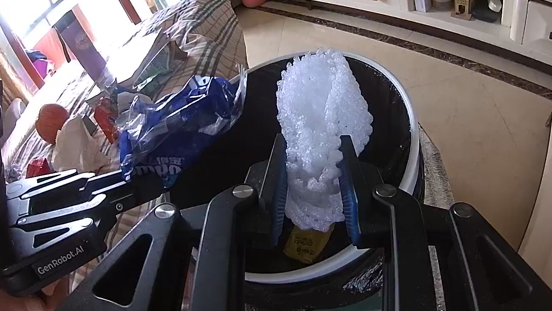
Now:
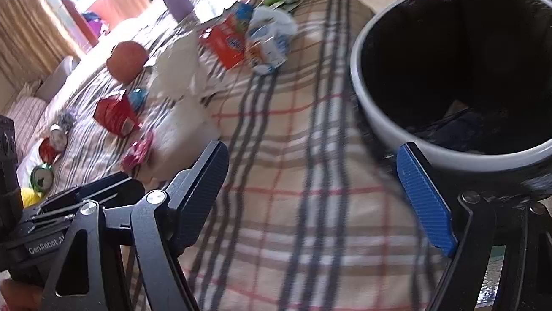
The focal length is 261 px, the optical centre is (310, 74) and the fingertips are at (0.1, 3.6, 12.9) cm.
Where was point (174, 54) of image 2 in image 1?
[67, 136]
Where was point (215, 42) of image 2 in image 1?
[100, 119]
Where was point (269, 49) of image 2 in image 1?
[122, 138]
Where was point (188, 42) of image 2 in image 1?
[76, 124]
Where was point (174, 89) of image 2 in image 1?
[69, 165]
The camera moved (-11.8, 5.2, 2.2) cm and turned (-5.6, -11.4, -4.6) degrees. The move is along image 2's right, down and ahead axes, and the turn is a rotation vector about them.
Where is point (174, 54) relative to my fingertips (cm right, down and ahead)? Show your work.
Match in image 1: (67, 136)
Lens distortion: too large to triangulate
Depth ~ 25.4 cm
Right of the camera ~ -14.7 cm
Down from the camera ~ -2.2 cm
Offset = (right, down, depth) - fingertips = (-14.7, -2.2, 25.4) - (0.1, 3.6, 12.9) = (-14.8, -5.8, 12.5) cm
If I closed now, would that point be between the fingertips? no
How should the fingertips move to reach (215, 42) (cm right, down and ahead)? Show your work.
Match in image 1: (100, 119)
Lens distortion: too large to triangulate
Depth ~ 30.4 cm
Right of the camera ~ -11.8 cm
Down from the camera ~ -3.9 cm
Offset = (right, down, depth) - fingertips = (-11.8, -3.9, 30.4) - (0.1, 3.6, 12.9) = (-11.9, -7.5, 17.5) cm
If I closed now, would that point be between the fingertips? no
